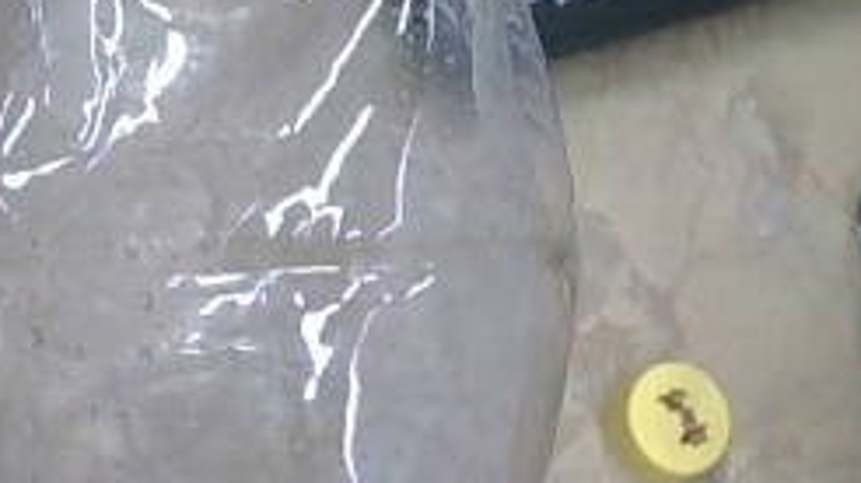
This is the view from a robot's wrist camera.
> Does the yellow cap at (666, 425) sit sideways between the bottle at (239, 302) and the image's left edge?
no
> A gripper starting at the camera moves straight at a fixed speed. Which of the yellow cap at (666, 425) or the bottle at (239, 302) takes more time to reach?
the yellow cap
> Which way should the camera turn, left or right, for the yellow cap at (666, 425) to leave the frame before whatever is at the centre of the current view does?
left
